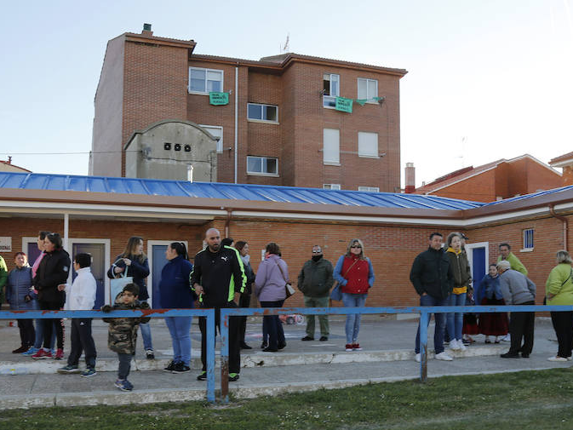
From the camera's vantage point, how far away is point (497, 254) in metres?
17.5

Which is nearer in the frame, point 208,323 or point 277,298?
point 208,323

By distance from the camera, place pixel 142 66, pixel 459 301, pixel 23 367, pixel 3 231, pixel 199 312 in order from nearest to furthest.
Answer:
pixel 199 312, pixel 23 367, pixel 459 301, pixel 3 231, pixel 142 66

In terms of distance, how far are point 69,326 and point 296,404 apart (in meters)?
8.72

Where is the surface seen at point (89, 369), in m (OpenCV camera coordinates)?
(-2.33, 1.83, 7.22)

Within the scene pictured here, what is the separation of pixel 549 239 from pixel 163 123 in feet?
59.4

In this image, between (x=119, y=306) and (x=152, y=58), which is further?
(x=152, y=58)

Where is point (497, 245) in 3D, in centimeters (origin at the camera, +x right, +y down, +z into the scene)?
(594, 86, 1775)

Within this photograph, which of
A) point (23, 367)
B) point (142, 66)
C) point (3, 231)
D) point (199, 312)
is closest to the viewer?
point (199, 312)

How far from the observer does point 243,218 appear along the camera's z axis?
657 inches

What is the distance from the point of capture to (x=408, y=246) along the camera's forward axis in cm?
1872

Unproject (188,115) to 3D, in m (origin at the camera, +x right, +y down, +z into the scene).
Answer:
(-5.23, -5.32, 32.93)

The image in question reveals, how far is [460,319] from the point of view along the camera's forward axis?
951 cm

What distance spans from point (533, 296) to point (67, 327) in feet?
30.5

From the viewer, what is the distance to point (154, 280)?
1766cm

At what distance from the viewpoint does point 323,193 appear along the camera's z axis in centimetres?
2144

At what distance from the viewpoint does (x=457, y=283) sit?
30.0 ft

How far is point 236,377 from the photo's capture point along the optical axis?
6.90m

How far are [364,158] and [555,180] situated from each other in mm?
15287

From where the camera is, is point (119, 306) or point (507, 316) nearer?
point (119, 306)

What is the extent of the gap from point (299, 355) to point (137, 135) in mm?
21644

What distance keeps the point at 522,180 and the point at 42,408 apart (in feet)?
138

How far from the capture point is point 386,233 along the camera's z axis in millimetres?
18445
